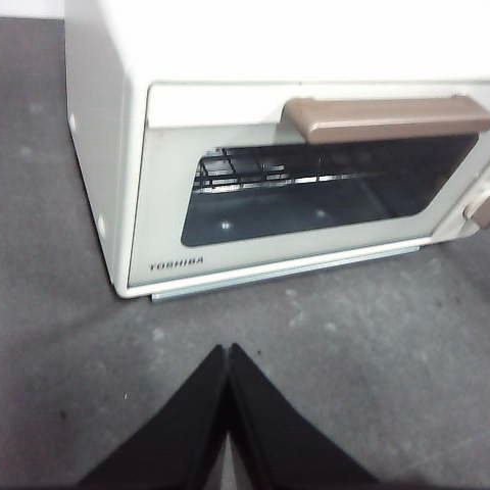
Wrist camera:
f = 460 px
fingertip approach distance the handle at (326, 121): 14.0 centimeters
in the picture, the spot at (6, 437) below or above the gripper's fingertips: below
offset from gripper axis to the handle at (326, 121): 4.9 centimeters to the right, 4.7 centimeters up
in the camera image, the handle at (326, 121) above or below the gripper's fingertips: above
